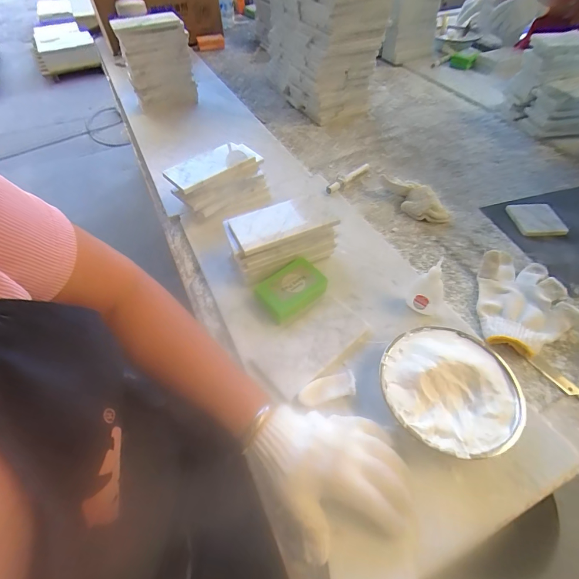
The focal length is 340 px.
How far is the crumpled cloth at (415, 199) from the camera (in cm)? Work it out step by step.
Edges: (381, 176), (449, 220)
Actual size ≈ 14.5 cm
Size in the image = √((449 - 381)² + (220 - 176)²) = 81 px
Distance from the camera = focal length × actual size / size in the image = 340 × 14.5 / 81 = 60.9 cm
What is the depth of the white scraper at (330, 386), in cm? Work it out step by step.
Edges: (297, 398), (355, 380)
Actual size ≈ 7.2 cm
Size in the image = √((355 - 297)² + (398 - 380)²) = 61 px
Distance from the camera = focal length × actual size / size in the image = 340 × 7.2 / 61 = 40.1 cm
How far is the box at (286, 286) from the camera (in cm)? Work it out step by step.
Edges: (265, 308), (318, 269)
Actual size ≈ 9.4 cm
Size in the image = √((318 - 265)² + (308 - 269)²) = 66 px
Distance from the camera = focal length × actual size / size in the image = 340 × 9.4 / 66 = 48.4 cm
